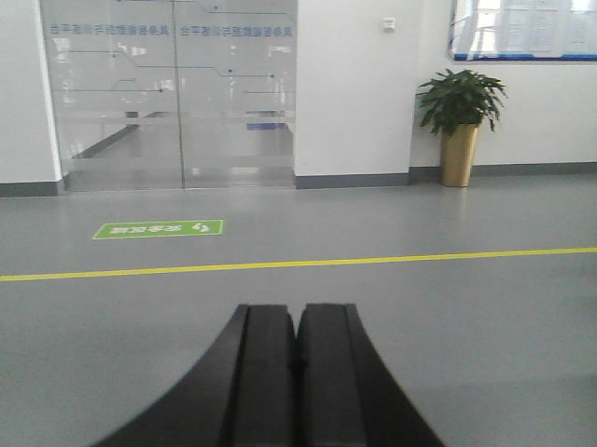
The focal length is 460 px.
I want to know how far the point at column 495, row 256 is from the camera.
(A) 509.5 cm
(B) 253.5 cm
(B)
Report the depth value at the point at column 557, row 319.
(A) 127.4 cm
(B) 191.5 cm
(B)
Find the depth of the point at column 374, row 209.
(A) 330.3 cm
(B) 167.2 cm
(A)
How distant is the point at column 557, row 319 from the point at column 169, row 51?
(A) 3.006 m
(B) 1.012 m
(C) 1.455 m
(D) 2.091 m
(A)
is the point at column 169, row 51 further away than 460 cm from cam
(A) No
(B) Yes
(A)
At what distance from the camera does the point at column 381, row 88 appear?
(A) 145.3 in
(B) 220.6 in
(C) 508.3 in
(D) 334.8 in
(A)
